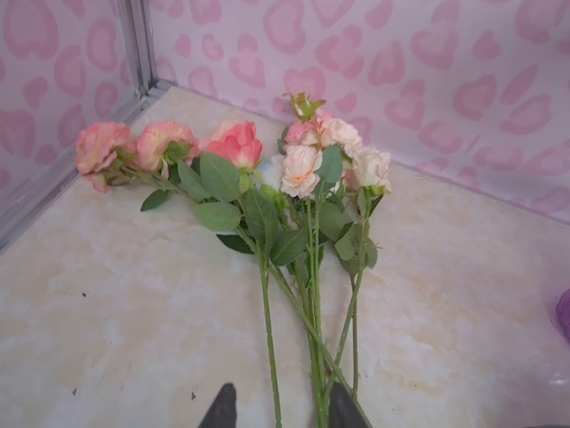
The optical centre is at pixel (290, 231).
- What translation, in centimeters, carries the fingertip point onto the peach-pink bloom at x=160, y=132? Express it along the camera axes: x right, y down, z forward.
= (-14.4, -16.5, 25.5)
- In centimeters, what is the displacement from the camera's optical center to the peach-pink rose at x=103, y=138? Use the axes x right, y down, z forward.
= (-19.8, -10.0, 32.4)
